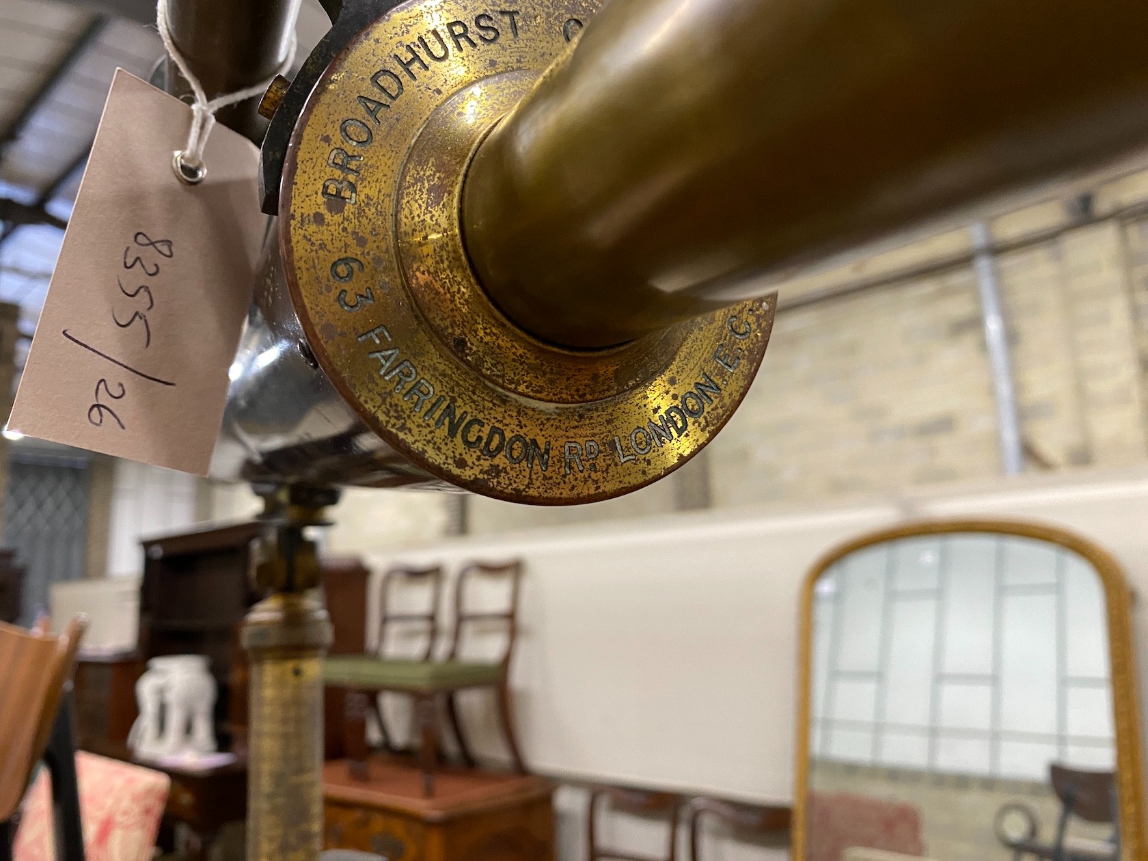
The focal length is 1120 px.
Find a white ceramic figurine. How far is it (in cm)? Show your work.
Position in the image: (175, 707)
Edge pixels: (162, 756), (187, 654)
Span in pixels = √((187 - 162)² + (756 - 654)²) = 105 px
Physical span ≈ 41.8 cm
Distance from the camera = focal length · physical span / span in pixels = 1120 · 41.8 / 105 = 445.9 cm
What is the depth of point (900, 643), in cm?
297.2
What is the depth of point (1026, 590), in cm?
281.9
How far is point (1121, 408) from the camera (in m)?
4.486
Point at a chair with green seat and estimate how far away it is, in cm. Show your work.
Position in the image: (445, 672)
Edge pixels: (415, 702), (519, 580)
Span in pixels = √((519 - 415)² + (702 - 580)²) = 160 px
Physical span ≈ 53.8 cm
Distance from the camera = focal length · physical span / span in pixels = 1120 · 53.8 / 160 = 376.6 cm
